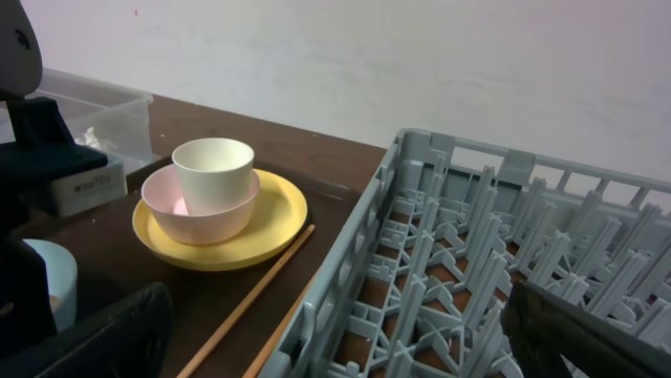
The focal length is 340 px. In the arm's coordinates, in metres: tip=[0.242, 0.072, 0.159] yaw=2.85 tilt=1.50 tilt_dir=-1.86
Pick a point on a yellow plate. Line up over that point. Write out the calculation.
Yellow plate: pixel (271, 230)
Spot straight below the gripper: below the picture
Offset right in the picture: about -0.060 m
Offset up in the picture: about 0.241 m
Picture right, in the arm's axes = (cos(yaw), sin(yaw)) = (cos(2.85), sin(2.85)) = (-0.958, 0.287)
Picture up, in the arm's axes = (-sin(yaw), cos(yaw)) = (-0.287, -0.958)
Move = offset right * picture right + offset up * picture up = -0.060 * (-0.958, 0.287) + 0.241 * (-0.287, -0.958) = (-0.012, -0.248) m
New position = tip + move = (0.242, 0.072) + (-0.012, -0.248) = (0.230, -0.176) m
Distance to move = sqrt((-0.012)^2 + (-0.248)^2) = 0.248 m
Lined up already (within 0.02 m)? 0.248 >= 0.02, so no
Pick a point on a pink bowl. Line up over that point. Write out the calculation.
Pink bowl: pixel (206, 229)
Spot straight below the gripper: below the picture
Offset right in the picture: about -0.116 m
Offset up in the picture: about 0.201 m
Picture right, in the arm's axes = (cos(yaw), sin(yaw)) = (cos(2.85), sin(2.85)) = (-0.958, 0.287)
Picture up, in the arm's axes = (-sin(yaw), cos(yaw)) = (-0.287, -0.958)
Move = offset right * picture right + offset up * picture up = -0.116 * (-0.958, 0.287) + 0.201 * (-0.287, -0.958) = (0.053, -0.226) m
New position = tip + move = (0.242, 0.072) + (0.053, -0.226) = (0.295, -0.154) m
Distance to move = sqrt(0.053^2 + (-0.226)^2) = 0.232 m
Lined up already (within 0.02 m)? 0.232 >= 0.02, so no
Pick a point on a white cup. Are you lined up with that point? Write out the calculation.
White cup: pixel (213, 161)
Spot straight below the gripper: below the picture
Offset right in the picture: about -0.122 m
Offset up in the picture: about 0.257 m
Picture right, in the arm's axes = (cos(yaw), sin(yaw)) = (cos(2.85), sin(2.85)) = (-0.958, 0.287)
Picture up, in the arm's axes = (-sin(yaw), cos(yaw)) = (-0.287, -0.958)
Move = offset right * picture right + offset up * picture up = -0.122 * (-0.958, 0.287) + 0.257 * (-0.287, -0.958) = (0.043, -0.281) m
New position = tip + move = (0.242, 0.072) + (0.043, -0.281) = (0.285, -0.209) m
Distance to move = sqrt(0.043^2 + (-0.281)^2) = 0.284 m
Lined up (within 0.02 m)? 0.284 >= 0.02, so no
